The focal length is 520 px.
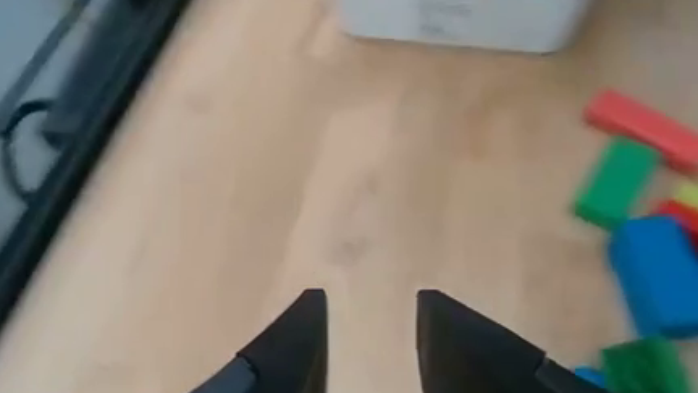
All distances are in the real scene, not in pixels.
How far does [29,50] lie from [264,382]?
213.9cm

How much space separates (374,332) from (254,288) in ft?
0.255

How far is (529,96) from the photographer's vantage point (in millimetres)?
388

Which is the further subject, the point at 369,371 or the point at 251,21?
the point at 251,21

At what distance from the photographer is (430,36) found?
0.411 meters

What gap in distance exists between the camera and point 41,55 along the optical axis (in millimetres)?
1792

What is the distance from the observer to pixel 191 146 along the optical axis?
1.258ft

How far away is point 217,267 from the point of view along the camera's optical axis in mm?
325

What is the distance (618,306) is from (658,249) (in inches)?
1.48

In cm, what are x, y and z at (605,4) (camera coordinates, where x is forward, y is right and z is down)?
(43.7, 20.3, -15.2)

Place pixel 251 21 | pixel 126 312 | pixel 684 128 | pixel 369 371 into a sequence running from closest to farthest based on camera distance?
pixel 369 371 → pixel 126 312 → pixel 684 128 → pixel 251 21

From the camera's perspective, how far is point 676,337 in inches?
10.59

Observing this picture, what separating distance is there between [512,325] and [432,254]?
0.203 feet

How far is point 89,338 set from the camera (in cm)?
30.2

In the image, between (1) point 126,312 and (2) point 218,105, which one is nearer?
(1) point 126,312

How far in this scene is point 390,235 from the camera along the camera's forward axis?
1.086 ft

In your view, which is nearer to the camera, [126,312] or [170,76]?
[126,312]

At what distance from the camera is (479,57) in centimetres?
41.3

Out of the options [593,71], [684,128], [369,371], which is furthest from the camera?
[593,71]

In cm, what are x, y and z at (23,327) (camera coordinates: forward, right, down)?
(30.9, -20.3, 8.1)

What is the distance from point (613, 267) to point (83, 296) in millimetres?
320

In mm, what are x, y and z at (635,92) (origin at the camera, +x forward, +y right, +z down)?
(382, 201, -72)

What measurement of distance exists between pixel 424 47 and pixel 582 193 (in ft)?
0.570
